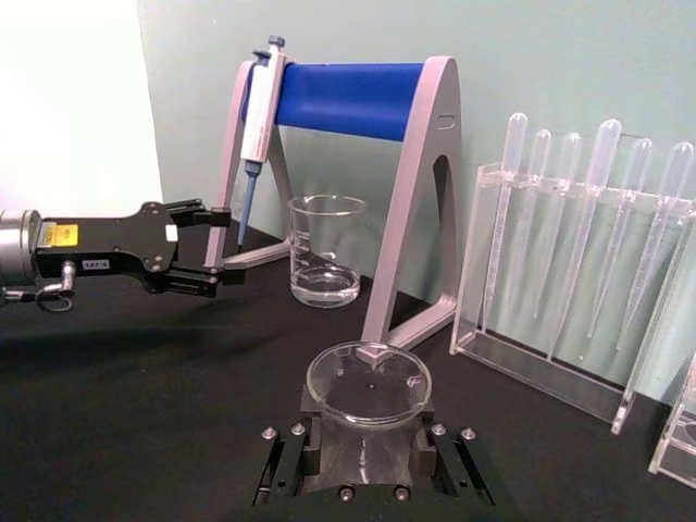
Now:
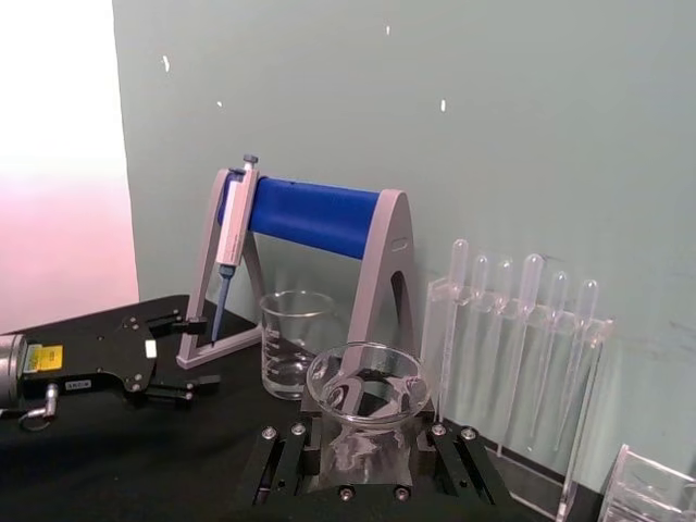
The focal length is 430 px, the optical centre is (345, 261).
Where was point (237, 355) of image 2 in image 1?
[264, 267]
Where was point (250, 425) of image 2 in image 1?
[278, 330]
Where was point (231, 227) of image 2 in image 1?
[256, 120]
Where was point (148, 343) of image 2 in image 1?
[169, 227]
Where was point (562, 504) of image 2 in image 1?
[622, 408]
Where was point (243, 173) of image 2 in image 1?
[268, 56]
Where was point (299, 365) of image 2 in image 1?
[329, 275]
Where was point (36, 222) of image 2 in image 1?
[58, 141]
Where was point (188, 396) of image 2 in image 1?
[212, 280]
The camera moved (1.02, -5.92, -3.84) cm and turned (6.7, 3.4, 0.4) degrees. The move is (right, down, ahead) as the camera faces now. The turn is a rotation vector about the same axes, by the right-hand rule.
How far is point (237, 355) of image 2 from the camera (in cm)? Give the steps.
Same point in image 1: (264, 267)
Lens distortion: small
With the camera's turn undone = (264, 267) rotated by (-6.7, -3.4, -0.4) degrees = (237, 319)
Shift in y = 319 - 355 = -36 px
Pixels from centre = 319 - 261 = 58 px
Depth = (focal length * move down - pixels from centre * move ahead) / shift = (430 * (-5.92) - 58 * (-3.84)) / (-36) = (-2545.6 - (-222.72)) / (-36) = -2322.88 / (-36) = 64.5 cm
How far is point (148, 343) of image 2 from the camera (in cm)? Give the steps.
Same point in image 1: (169, 227)
Lens distortion: small
With the camera's turn undone = (169, 227) rotated by (-6.7, -3.4, -0.4) degrees = (139, 278)
Shift in y = 278 - 343 = -65 px
Pixels from centre = 278 - 261 = 17 px
Depth = (focal length * move down - pixels from centre * move ahead) / shift = (430 * (-5.92) - 17 * (-3.84)) / (-65) = (-2545.6 - (-65.28)) / (-65) = -2480.32 / (-65) = 38.2 cm
